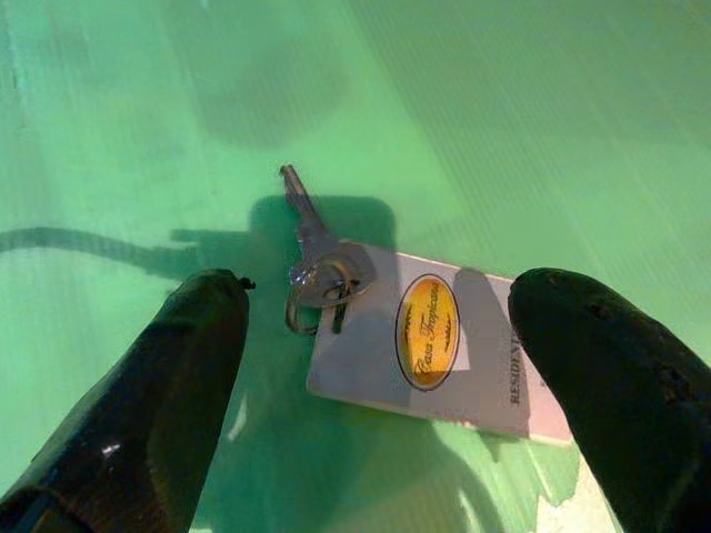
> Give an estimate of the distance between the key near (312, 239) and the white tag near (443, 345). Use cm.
4.9 cm
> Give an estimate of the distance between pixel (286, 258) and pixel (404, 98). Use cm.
7.5 cm
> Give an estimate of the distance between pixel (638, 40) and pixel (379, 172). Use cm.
13.9 cm
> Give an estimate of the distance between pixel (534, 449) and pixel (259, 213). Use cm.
10.5 cm
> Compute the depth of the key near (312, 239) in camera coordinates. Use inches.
5.3 in
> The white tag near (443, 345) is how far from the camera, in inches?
4.9 in
